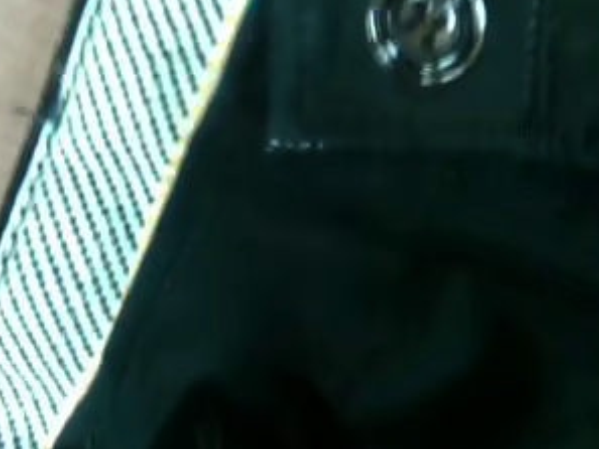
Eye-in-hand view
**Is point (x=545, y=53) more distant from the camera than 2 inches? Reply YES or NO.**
YES

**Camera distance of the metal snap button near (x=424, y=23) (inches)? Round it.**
~4 inches

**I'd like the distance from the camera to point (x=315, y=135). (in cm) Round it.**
~9 centimeters

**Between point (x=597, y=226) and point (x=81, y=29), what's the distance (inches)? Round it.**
~3 inches

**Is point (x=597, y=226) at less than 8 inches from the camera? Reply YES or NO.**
YES

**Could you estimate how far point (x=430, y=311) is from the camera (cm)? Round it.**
~10 centimeters

